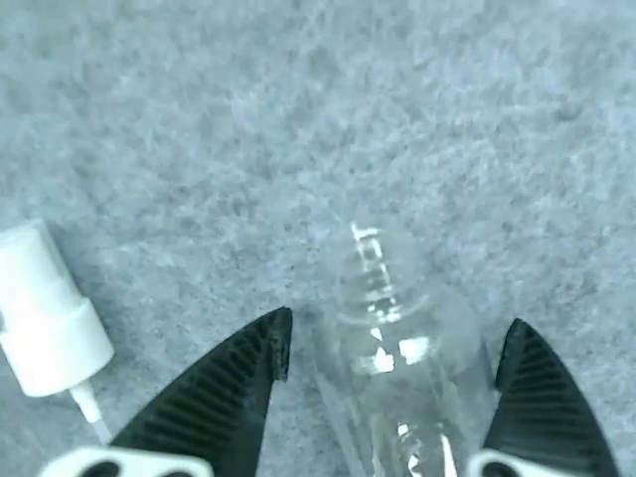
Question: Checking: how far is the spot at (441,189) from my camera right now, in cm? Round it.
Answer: about 12 centimetres

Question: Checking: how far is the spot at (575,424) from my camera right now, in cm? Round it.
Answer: about 8 centimetres

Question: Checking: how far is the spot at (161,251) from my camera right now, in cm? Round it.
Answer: about 12 centimetres

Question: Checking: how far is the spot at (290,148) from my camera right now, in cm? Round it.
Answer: about 11 centimetres

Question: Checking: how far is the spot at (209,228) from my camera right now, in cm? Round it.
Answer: about 12 centimetres

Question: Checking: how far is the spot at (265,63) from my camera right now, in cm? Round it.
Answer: about 11 centimetres

